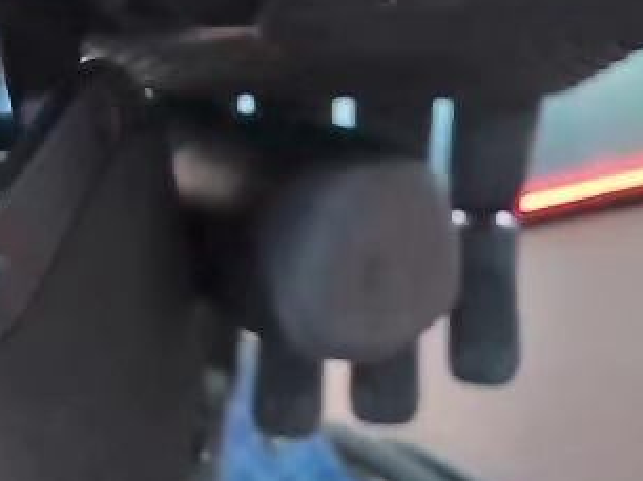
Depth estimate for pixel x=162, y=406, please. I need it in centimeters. 7.6
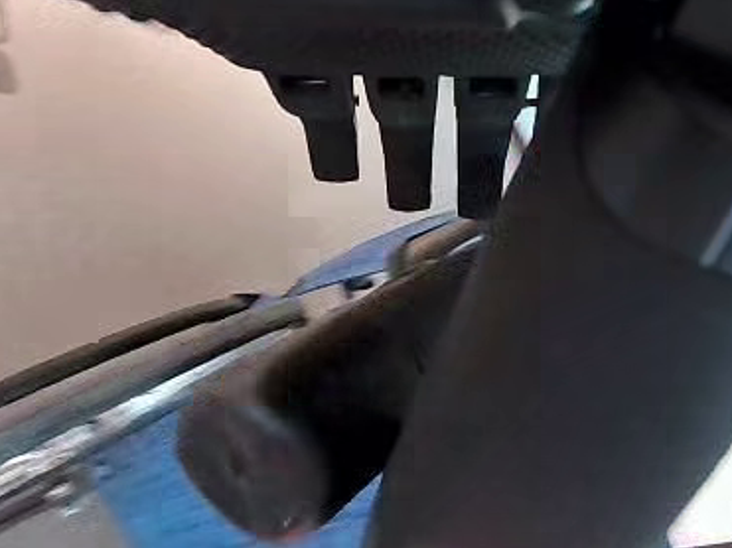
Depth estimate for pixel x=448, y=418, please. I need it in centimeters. 7.3
